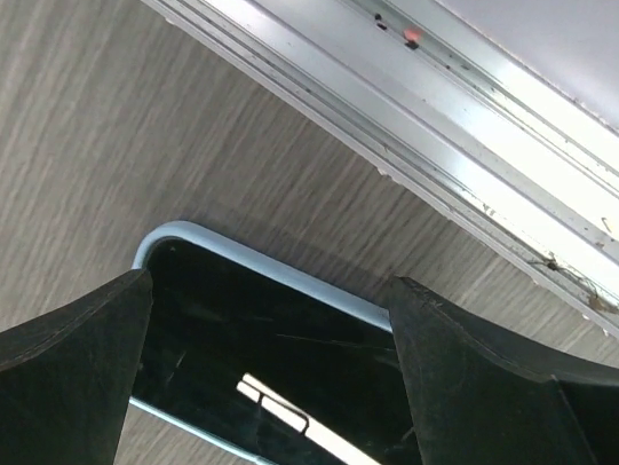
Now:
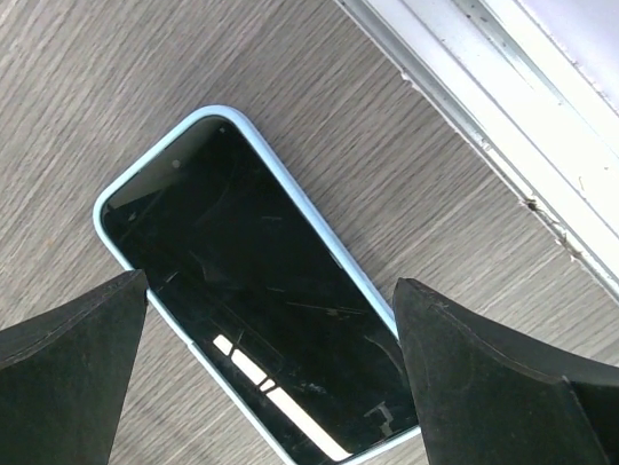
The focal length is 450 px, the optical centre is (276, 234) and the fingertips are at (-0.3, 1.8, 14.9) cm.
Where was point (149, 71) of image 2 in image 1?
[120, 204]
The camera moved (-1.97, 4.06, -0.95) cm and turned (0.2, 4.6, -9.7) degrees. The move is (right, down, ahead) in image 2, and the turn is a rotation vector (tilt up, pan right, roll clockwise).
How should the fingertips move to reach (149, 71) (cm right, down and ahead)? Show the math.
In image 1: (120, 204)
Lens distortion: small
With the camera's turn undone = (120, 204) rotated by (-0.2, -4.6, 9.7) degrees = (86, 175)
Disparity in y = 175 - 71 = 104 px
Pixels from centre = 175 - 234 = -59 px
Depth = (focal length * move down - pixels from centre * move ahead) / disparity = (450 * 4.06 - (-59) * (-0.95)) / 104 = (1827 - 56.05) / 104 = 1770.95 / 104 = 17.0 cm
Right of the camera = (x - centre x) * depth / focal length = (149 - 276) * 17.0 / 450 = -4.8 cm
Down from the camera = (y - centre y) * depth / focal length = (71 - 234) * 17.0 / 450 = -6.2 cm
From the fingertips = (right, down, depth) - fingertips = (-4.8, -6.2, 17.0) - (-0.3, 1.8, 14.9) = (-4.5, -8.0, 2.1) cm
Is that point where the fingertips would close? no
